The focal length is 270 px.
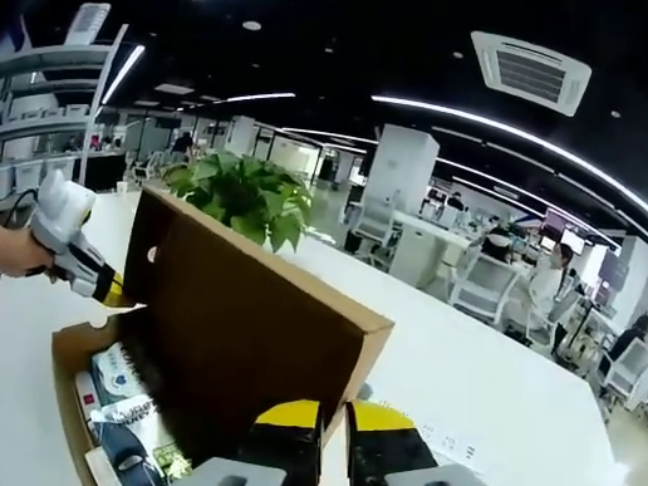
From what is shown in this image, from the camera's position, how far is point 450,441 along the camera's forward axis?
0.29 metres

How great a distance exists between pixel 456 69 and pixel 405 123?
2814 millimetres

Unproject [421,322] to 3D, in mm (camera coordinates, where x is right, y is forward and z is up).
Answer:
(266, 666, -212)

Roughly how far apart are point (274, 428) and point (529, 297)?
8.557 feet

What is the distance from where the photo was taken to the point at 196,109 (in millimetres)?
5538

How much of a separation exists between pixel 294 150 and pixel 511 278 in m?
5.15

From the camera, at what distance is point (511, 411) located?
1.167 feet

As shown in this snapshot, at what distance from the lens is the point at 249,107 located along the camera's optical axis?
5739mm

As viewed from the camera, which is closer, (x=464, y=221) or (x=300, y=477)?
(x=300, y=477)

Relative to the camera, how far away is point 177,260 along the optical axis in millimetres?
256

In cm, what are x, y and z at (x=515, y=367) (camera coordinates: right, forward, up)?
(52.2, 52.4, -32.1)

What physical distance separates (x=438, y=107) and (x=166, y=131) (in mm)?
5879

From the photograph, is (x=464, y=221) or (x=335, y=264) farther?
(x=464, y=221)

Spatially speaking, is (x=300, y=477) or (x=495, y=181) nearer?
(x=300, y=477)

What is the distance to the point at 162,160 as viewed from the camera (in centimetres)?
449.8

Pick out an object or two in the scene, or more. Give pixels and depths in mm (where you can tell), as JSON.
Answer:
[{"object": "box", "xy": [65, 343]}, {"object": "lid", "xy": [248, 330]}, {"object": "potted green plant", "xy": [248, 199], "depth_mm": 556}]

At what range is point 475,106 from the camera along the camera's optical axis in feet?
9.65

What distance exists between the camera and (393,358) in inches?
18.81
